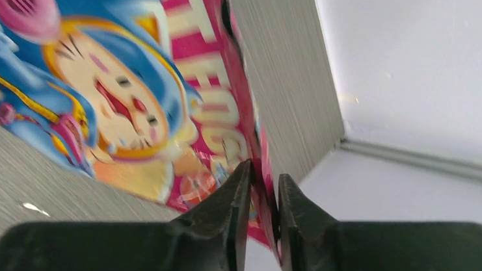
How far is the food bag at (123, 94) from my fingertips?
Something like 8.9 centimeters.
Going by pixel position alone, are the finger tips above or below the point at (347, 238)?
The finger tips appear above the point at (347, 238) in the picture.
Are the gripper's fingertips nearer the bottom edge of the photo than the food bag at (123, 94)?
Yes.
